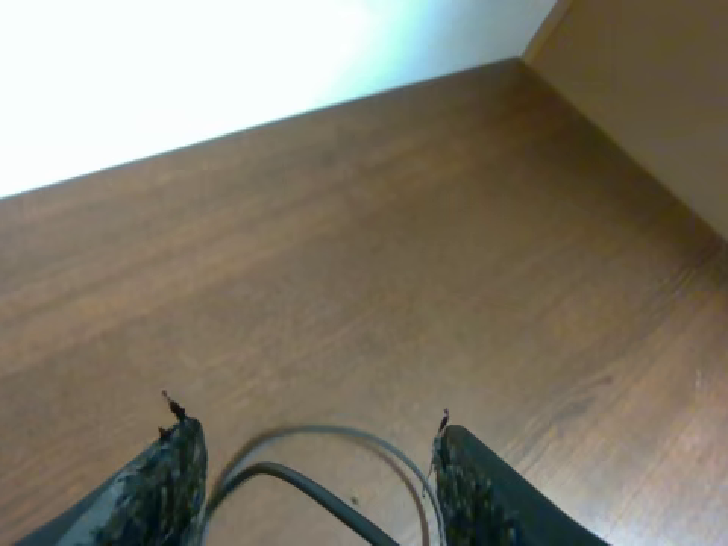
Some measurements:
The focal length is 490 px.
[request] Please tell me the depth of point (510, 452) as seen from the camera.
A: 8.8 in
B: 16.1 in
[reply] B
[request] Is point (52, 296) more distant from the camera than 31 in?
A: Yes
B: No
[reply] B
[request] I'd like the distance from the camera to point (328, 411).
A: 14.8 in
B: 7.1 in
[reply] A
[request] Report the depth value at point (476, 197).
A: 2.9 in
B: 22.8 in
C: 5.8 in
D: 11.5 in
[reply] B
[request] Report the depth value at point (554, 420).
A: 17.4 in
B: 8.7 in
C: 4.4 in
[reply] A
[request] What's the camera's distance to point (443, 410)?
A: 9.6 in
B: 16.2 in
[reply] B
